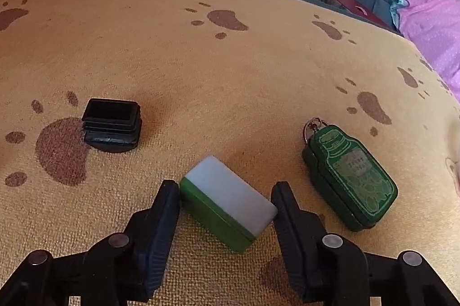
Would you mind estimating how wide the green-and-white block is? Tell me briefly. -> Probably around 38 millimetres.
